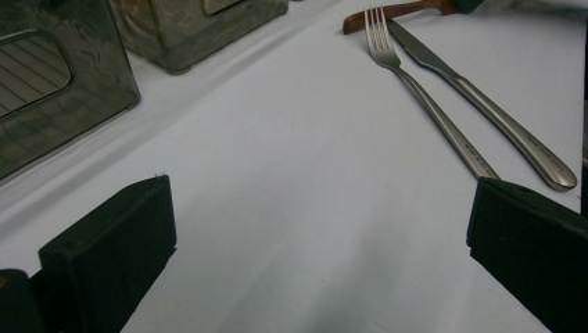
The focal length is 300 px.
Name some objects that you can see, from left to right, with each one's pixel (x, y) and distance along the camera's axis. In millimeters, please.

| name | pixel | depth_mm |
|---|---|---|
| transparent grey plastic container | [65, 71] | 154 |
| transparent grey plastic container | [174, 35] | 204 |
| silver fork | [382, 50] | 265 |
| silver knife | [549, 167] | 184 |

